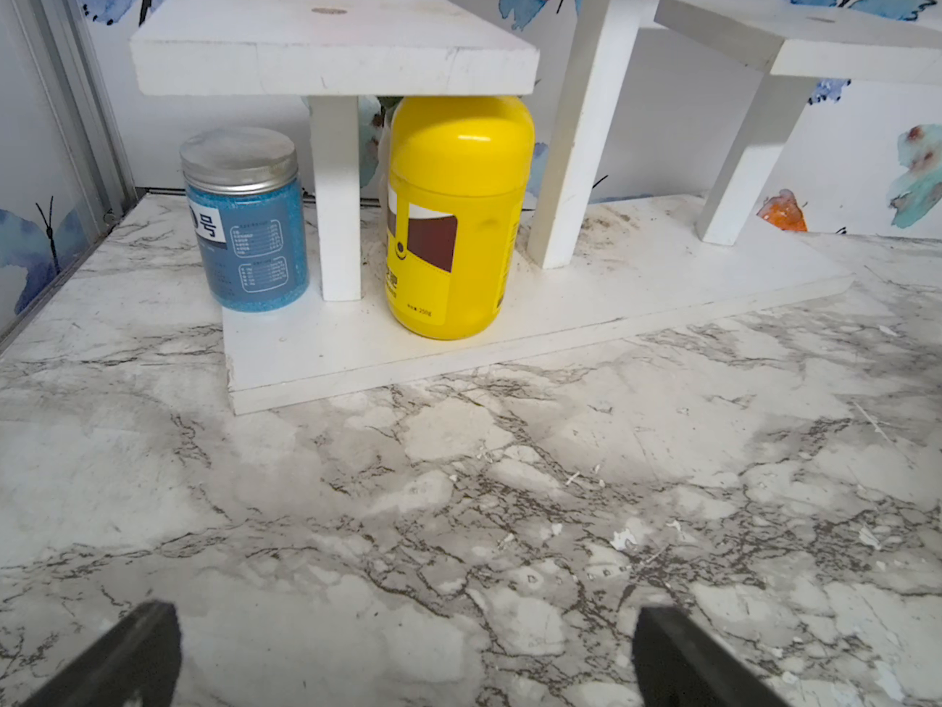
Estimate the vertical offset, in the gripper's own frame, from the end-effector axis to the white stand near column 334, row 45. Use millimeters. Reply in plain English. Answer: The up/down move of the end effector in its own frame that lines it up with the white stand near column 334, row 45 is 101 mm up.
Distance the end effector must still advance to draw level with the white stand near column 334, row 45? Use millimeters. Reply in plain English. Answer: Depth-wise, along the approach, the white stand near column 334, row 45 lies in front of the fingers by 139 mm.
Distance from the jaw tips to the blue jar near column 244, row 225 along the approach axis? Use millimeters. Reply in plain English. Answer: The forward distance from the fingertips along the gripper's pointing direction to the blue jar near column 244, row 225 is 200 mm.
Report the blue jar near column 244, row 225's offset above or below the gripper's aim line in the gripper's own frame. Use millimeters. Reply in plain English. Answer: The gripper's vertical error to the blue jar near column 244, row 225, expressed in its own frame, is 26 mm up.
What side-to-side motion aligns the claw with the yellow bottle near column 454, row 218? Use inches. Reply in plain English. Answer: The arm's lateral step to align the jaws with the yellow bottle near column 454, row 218 is 0.9 in to the right.
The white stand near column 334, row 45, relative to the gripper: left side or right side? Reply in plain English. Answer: With respect to the fingers, the white stand near column 334, row 45 is located on the left.
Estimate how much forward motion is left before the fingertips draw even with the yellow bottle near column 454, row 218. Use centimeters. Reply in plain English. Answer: Measured along the approach axis, the fingertips are short of the yellow bottle near column 454, row 218 by 17.4 cm.
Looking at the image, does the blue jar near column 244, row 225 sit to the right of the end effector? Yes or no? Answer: no
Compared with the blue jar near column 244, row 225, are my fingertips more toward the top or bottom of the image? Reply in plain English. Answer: The fingertips are nearer the bottom of the image than the blue jar near column 244, row 225.
